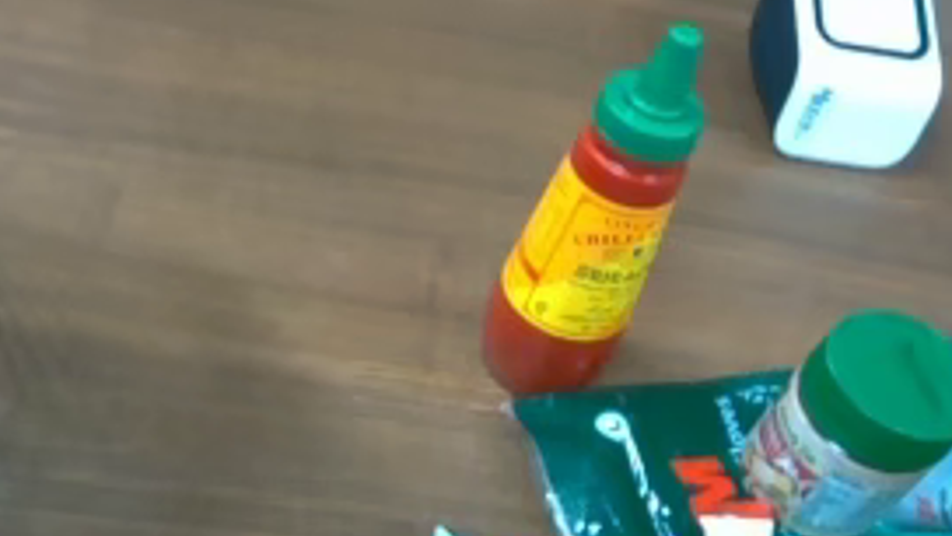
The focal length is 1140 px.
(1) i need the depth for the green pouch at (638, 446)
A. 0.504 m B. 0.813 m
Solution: A
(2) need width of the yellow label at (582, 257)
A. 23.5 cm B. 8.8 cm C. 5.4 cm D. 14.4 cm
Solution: C
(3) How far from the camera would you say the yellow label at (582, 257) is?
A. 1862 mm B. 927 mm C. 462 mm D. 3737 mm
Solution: C
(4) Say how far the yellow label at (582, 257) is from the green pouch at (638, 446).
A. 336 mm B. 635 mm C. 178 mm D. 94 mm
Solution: D
